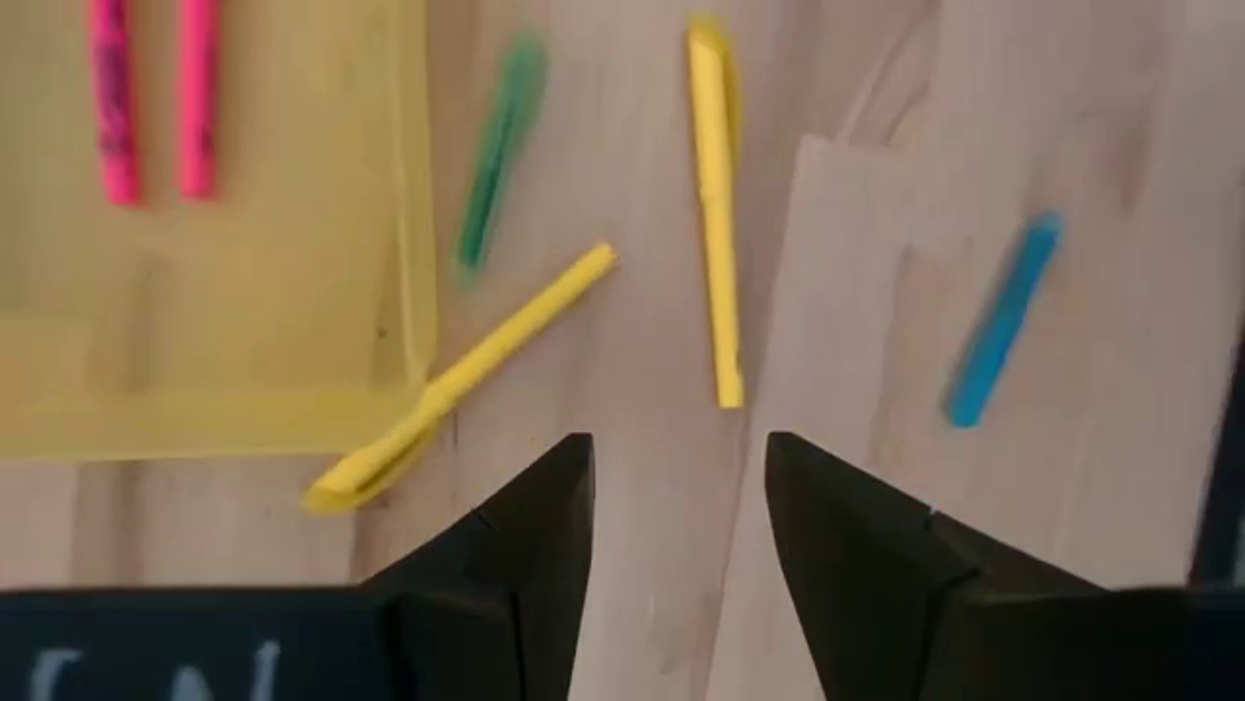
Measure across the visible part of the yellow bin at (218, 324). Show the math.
Physical size ≈ 13.1 cm
Edge pixels: (217, 65), (217, 452)
Apparent size = 452 − 65 = 387 px
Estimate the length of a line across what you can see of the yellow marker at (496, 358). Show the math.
Physical size ≈ 13.7 cm
Edge pixels: (320, 511), (615, 256)
Apparent size = √((615 − 320)² + (511 − 256)²) = 390 px
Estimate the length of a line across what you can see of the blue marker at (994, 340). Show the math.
Physical size ≈ 9.1 cm
Edge pixels: (956, 426), (1051, 213)
Apparent size = √((1051 − 956)² + (426 − 213)²) = 233 px
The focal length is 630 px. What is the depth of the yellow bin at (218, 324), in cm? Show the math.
Depth = focal length × physical size / apparent size = 630 × 13.1 / 387 = 21.3 cm
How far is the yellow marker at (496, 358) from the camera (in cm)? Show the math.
Depth = focal length × physical size / apparent size = 630 × 13.7 / 390 = 22.1 cm
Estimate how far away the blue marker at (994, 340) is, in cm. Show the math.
Depth = focal length × physical size / apparent size = 630 × 9.1 / 233 = 24.6 cm
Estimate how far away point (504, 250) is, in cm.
22.2
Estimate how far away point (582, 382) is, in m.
0.23
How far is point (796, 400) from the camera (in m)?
0.24
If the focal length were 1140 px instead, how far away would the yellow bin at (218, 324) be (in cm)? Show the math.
Depth = focal length × physical size / apparent size = 1140 × 13.1 / 387 = 38.6 cm
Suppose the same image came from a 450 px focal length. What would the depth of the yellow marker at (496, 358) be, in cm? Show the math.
Depth = focal length × physical size / apparent size = 450 × 13.7 / 390 = 15.8 cm
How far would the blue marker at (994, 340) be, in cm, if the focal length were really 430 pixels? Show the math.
Depth = focal length × physical size / apparent size = 430 × 9.1 / 233 = 16.8 cm
